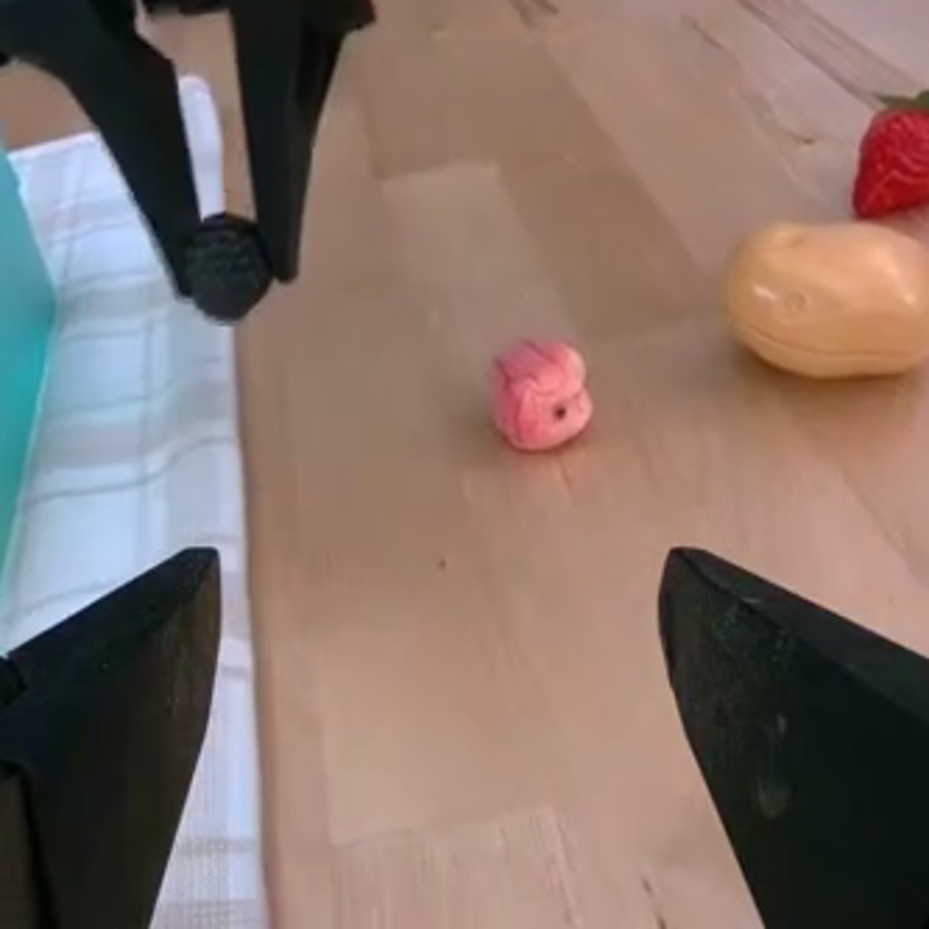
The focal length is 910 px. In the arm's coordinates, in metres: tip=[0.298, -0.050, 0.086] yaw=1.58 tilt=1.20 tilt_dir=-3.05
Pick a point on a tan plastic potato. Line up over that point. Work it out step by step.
Tan plastic potato: pixel (843, 302)
Going straight down, the gripper lands at: (516, 899)
Gap right in the image ≈ 0.100 m
Gap up in the image ≈ 0.123 m
Image right, in the arm's axes = (cos(yaw), sin(yaw)) = (cos(1.58), sin(1.58)) = (-0.009, 1.000)
Image up, in the arm's axes = (-sin(yaw), cos(yaw)) = (-1.000, -0.009)
Move = gap right × image right + gap up × image up = 0.100 × (-0.009, 1.000) + 0.123 × (-1.000, -0.009) = (-0.124, 0.099) m
Target = tip + move = (0.298, -0.050) + (-0.124, 0.099) = (0.174, 0.049) m
Distance to move = √((-0.124)² + 0.099²) = 0.159 m
Lined up before moving (within 0.02 m)? 0.159 ≥ 0.02, so no
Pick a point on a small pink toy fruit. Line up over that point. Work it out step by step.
Small pink toy fruit: pixel (539, 397)
Going straight down, the gripper lands at: (516, 899)
Gap right in the image ≈ 0.022 m
Gap up in the image ≈ 0.118 m
Image right, in the arm's axes = (cos(yaw), sin(yaw)) = (cos(1.58), sin(1.58)) = (-0.009, 1.000)
Image up, in the arm's axes = (-sin(yaw), cos(yaw)) = (-1.000, -0.009)
Move = gap right × image right + gap up × image up = 0.022 × (-0.009, 1.000) + 0.118 × (-1.000, -0.009) = (-0.118, 0.021) m
Target = tip + move = (0.298, -0.050) + (-0.118, 0.021) = (0.180, -0.029) m
Distance to move = √((-0.118)² + 0.021²) = 0.120 m
Lined up before moving (within 0.02 m)? 0.120 ≥ 0.02, so no
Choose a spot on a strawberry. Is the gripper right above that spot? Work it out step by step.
Strawberry: pixel (924, 135)
Going straight down, the gripper lands at: (516, 899)
Gap right in the image ≈ 0.154 m
Gap up in the image ≈ 0.200 m
Image right, in the arm's axes = (cos(yaw), sin(yaw)) = (cos(1.58), sin(1.58)) = (-0.009, 1.000)
Image up, in the arm's axes = (-sin(yaw), cos(yaw)) = (-1.000, -0.009)
Move = gap right × image right + gap up × image up = 0.154 × (-0.009, 1.000) + 0.200 × (-1.000, -0.009) = (-0.201, 0.152) m
Target = tip + move = (0.298, -0.050) + (-0.201, 0.152) = (0.097, 0.102) m
Distance to move = √((-0.201)² + 0.152²) = 0.252 m
Lined up (within 0.02 m)? 0.252 ≥ 0.02, so no
